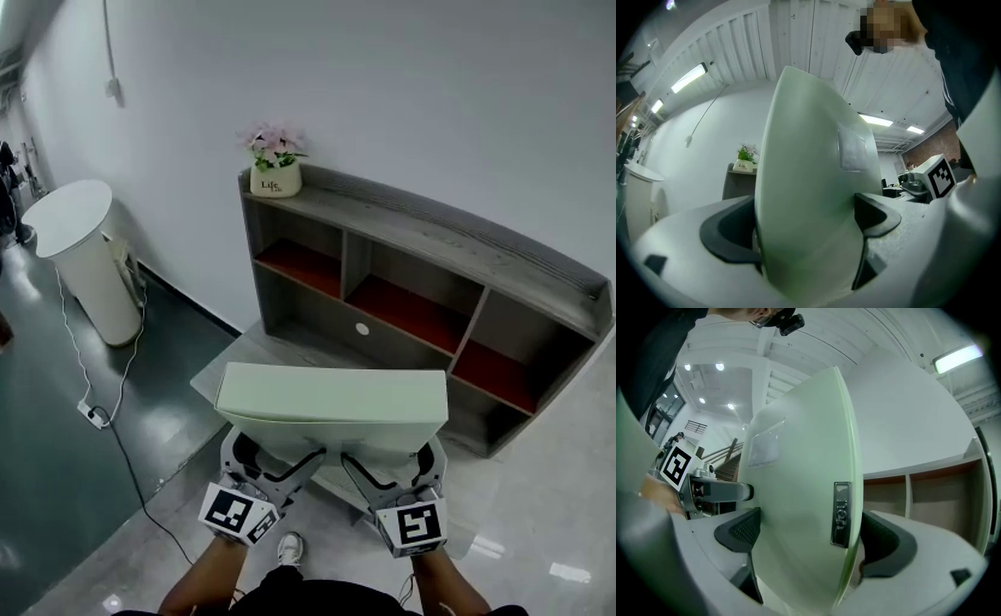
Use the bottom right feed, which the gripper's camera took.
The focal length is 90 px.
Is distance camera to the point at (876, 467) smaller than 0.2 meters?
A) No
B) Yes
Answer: A
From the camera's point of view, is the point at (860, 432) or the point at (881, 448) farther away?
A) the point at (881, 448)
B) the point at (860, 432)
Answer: B
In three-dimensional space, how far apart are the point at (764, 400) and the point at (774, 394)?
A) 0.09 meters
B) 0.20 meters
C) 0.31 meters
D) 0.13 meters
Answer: C
